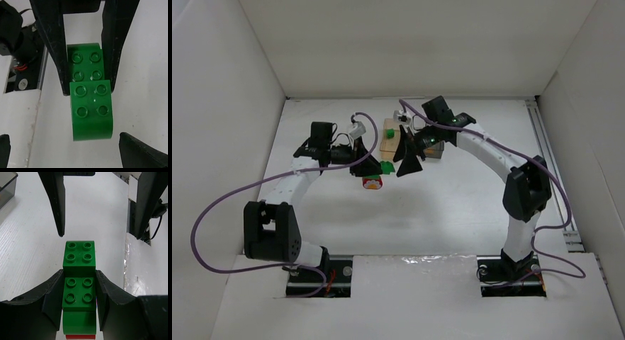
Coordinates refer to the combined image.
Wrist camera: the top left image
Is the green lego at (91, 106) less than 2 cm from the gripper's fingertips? no
